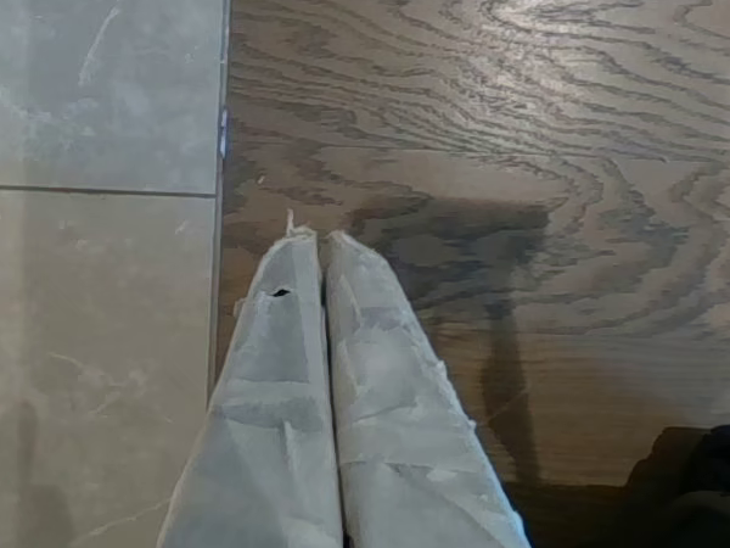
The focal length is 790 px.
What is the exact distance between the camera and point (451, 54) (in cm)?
56.9

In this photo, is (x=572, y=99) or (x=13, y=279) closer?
(x=13, y=279)

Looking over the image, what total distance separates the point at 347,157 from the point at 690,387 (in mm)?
302

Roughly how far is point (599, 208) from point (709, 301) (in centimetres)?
10.6

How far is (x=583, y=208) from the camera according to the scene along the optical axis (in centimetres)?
58.7

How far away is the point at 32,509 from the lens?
1.818 ft

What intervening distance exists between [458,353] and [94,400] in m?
0.27

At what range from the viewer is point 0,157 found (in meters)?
0.53

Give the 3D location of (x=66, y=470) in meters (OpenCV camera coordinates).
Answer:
(-0.220, 0.147, 0.555)

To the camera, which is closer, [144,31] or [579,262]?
[144,31]

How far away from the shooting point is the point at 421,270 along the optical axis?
0.58 meters

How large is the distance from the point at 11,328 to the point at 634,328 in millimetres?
454

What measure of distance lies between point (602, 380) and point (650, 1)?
0.27 m

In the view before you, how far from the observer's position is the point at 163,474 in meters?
0.56

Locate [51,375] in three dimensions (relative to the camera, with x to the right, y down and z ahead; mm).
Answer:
(-228, 75, 549)

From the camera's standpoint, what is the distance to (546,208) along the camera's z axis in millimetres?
584

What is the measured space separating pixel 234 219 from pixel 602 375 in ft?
0.96

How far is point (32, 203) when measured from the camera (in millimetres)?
539

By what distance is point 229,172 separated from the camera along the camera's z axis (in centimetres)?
55.7

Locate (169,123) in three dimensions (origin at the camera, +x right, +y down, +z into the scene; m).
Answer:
(-0.137, -0.108, 0.548)
